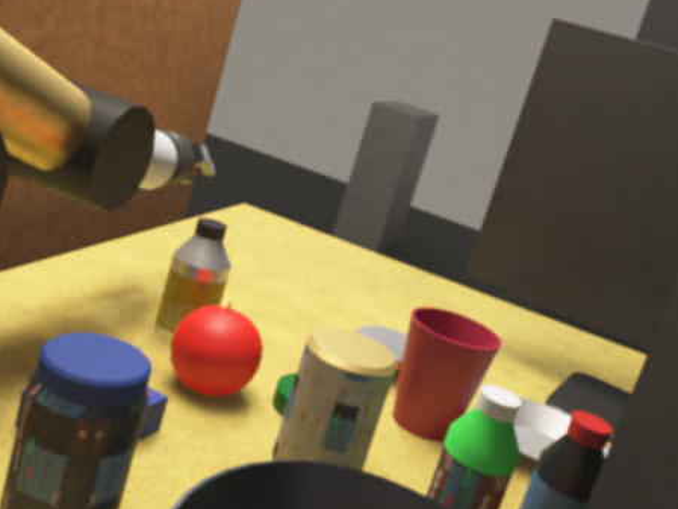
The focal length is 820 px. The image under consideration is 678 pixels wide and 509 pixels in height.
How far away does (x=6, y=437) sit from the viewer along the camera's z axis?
1.971 feet

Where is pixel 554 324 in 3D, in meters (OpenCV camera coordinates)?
(0.337, 0.109, 1.281)

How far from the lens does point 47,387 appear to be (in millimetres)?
428

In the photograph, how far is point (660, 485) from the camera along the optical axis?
50.3 cm

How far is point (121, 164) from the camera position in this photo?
667mm

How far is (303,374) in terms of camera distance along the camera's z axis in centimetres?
63.6

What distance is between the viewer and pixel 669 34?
1774 mm

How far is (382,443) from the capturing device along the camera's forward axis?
754 mm

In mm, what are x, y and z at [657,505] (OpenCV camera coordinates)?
(193, 151, 503)

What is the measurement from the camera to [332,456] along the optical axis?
24.93 inches

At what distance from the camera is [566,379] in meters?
1.028
